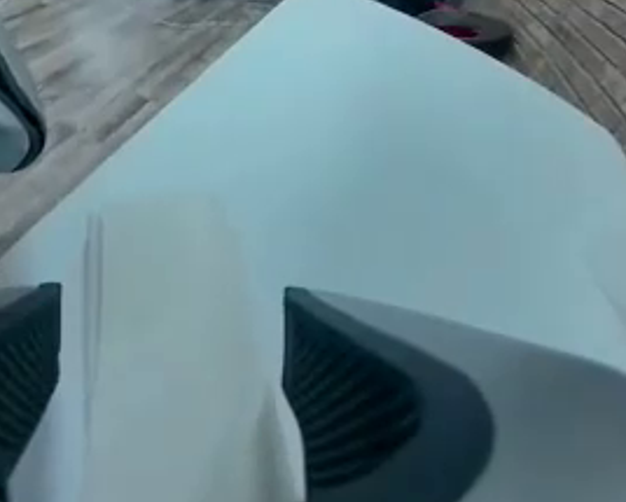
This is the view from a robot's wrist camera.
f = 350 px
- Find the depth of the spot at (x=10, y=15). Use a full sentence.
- The estimated depth of the spot at (x=10, y=15) from the camera is 1.082 metres.
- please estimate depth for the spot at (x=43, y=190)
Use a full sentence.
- The distance between the camera and the spot at (x=43, y=190) comes out to 0.853 metres.
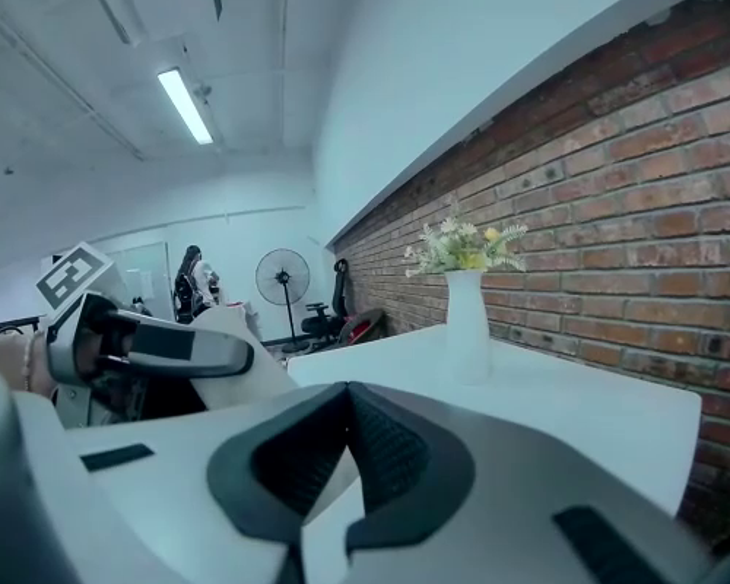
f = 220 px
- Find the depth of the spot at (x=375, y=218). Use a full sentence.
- The estimated depth of the spot at (x=375, y=218) from the camera is 1.642 metres.
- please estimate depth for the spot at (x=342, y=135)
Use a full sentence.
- The distance between the camera and the spot at (x=342, y=135) comes out to 1.604 metres.
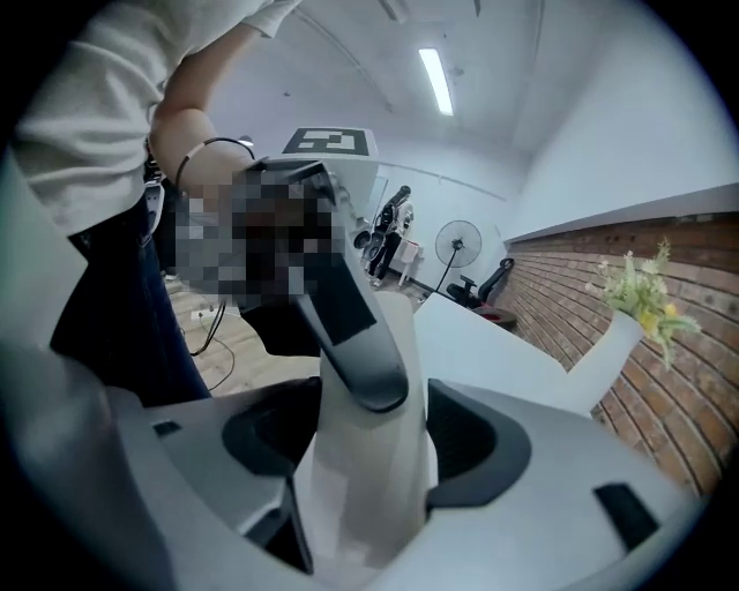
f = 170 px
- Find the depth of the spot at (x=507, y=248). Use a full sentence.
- The estimated depth of the spot at (x=507, y=248) from the camera is 2.428 metres.
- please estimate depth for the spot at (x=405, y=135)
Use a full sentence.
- The distance between the camera and the spot at (x=405, y=135) comes out to 2.820 metres.
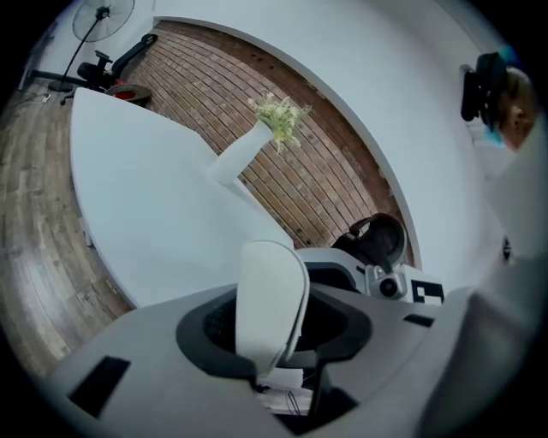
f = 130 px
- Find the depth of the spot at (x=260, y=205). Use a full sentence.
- The estimated depth of the spot at (x=260, y=205) from the camera is 0.635 metres.
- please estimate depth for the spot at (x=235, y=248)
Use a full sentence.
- The distance between the camera and the spot at (x=235, y=248) comes out to 0.255 metres.
